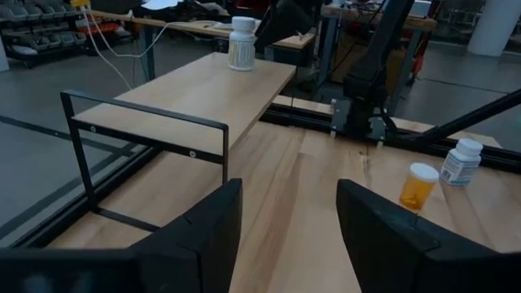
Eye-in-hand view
the white bottle at (462, 160) maximum length:
90 mm.
the cluttered worktable at (289, 162) to the white bottle at (462, 160) dist:
319 mm.
more distant of the white bottle at (462, 160) / the orange medicine bottle at (424, 174):
The white bottle.
